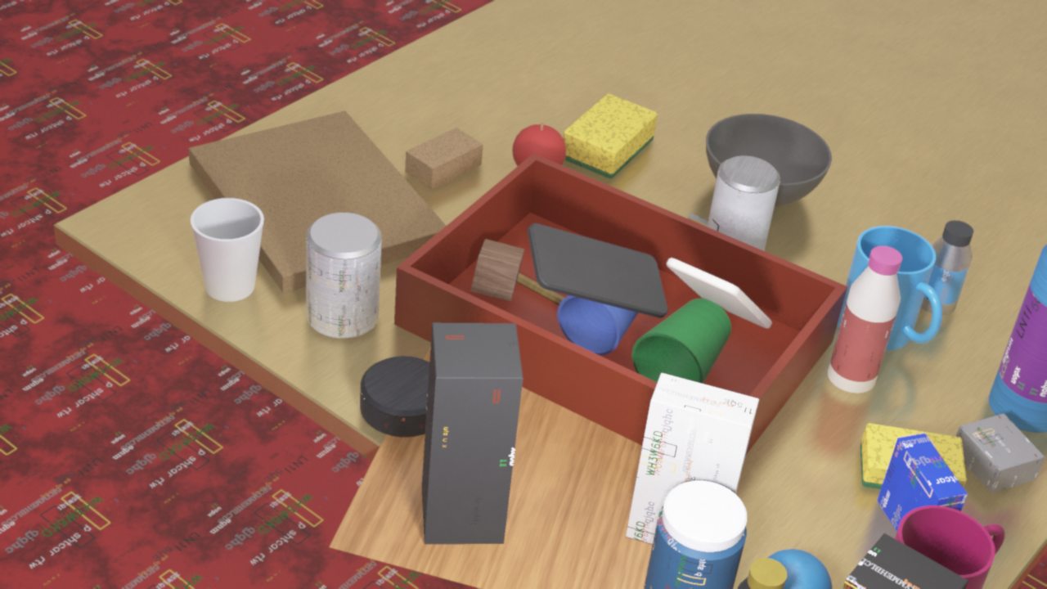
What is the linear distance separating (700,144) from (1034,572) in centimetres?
101.3

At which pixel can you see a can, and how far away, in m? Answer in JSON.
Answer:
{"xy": [343, 275], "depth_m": 1.565}

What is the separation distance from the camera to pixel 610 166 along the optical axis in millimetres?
1872

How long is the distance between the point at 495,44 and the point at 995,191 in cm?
66.2

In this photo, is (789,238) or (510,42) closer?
(789,238)

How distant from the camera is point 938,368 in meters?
1.67

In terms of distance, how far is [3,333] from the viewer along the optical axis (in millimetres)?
2732

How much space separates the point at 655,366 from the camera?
1604 millimetres

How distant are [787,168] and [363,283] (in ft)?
1.95

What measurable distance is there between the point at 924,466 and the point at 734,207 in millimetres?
387

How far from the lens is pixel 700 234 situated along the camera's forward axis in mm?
1694

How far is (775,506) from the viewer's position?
1490 mm

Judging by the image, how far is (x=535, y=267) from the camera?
155.4 centimetres

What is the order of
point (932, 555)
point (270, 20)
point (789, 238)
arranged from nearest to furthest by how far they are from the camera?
point (932, 555), point (789, 238), point (270, 20)

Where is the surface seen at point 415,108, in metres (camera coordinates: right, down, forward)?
(-0.133, -0.228, 1.965)

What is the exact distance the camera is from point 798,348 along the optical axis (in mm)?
1553

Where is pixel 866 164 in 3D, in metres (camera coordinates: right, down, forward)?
(0.419, -0.158, 1.954)

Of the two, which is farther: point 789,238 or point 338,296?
point 789,238
